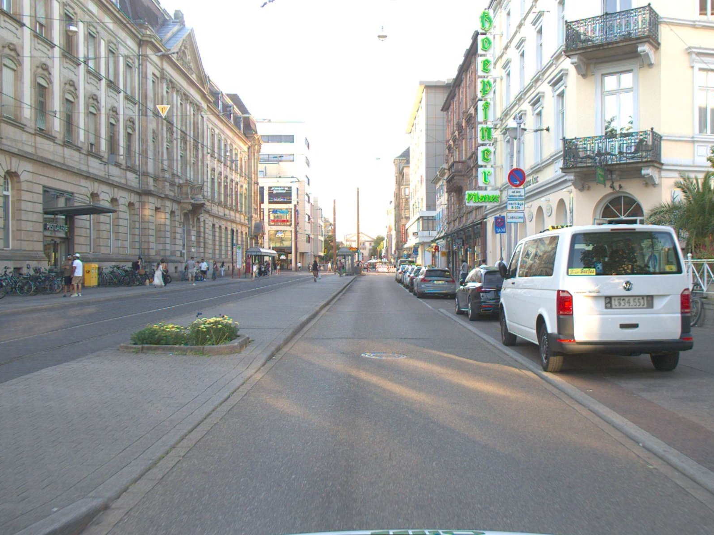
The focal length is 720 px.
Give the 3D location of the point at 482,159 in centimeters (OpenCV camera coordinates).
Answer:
(703, -578, 4004)

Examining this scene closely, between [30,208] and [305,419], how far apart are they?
33.3 m

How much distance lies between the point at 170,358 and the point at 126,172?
139 feet

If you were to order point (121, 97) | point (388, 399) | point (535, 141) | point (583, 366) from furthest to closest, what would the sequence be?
point (121, 97) > point (535, 141) > point (583, 366) > point (388, 399)

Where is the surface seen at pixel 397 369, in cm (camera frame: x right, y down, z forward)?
(58, 137, 1011)

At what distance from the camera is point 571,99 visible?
1032 inches

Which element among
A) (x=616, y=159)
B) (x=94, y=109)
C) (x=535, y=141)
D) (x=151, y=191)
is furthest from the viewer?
(x=151, y=191)

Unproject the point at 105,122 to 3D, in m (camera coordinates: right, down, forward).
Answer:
(-15.97, -8.82, 46.69)

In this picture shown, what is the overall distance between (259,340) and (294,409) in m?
5.64

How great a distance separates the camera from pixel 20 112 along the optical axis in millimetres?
35283

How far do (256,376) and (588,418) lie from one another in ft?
14.9

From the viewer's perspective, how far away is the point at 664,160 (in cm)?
2358

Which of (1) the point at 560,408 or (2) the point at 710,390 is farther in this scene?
(2) the point at 710,390

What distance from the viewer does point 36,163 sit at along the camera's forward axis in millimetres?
36740

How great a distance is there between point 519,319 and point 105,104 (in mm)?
40419

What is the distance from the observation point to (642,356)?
11048 millimetres

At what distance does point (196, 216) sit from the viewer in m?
64.9

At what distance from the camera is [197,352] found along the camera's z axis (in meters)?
11.4

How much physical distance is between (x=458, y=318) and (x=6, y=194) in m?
25.4

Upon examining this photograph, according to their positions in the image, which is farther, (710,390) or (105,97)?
(105,97)

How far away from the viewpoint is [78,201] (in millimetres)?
41977

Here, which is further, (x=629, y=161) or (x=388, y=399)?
(x=629, y=161)

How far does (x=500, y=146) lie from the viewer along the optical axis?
132 ft
